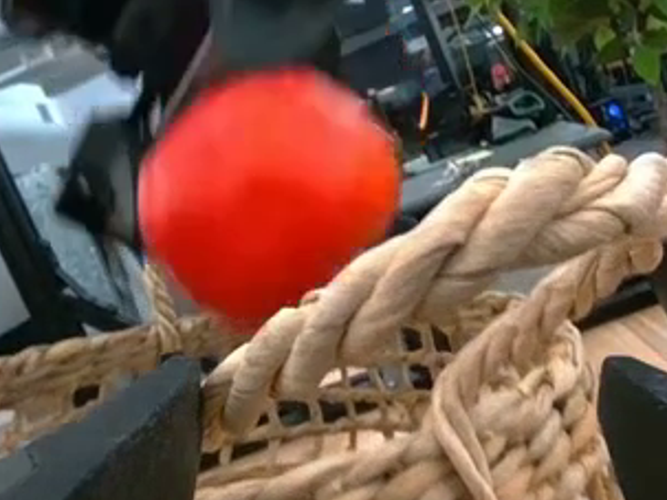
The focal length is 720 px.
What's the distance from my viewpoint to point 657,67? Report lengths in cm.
57
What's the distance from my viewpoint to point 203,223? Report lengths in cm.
18
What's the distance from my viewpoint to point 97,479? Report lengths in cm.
7
